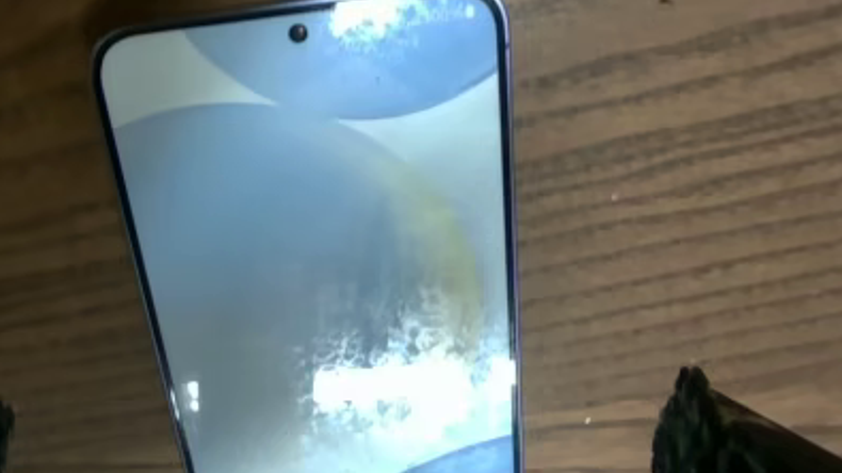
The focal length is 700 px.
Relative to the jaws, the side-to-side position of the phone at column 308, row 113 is 5 millimetres left.
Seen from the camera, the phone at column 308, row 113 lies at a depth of 129 millimetres.
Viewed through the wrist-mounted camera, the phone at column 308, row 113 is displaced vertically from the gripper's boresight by 25 millimetres up.
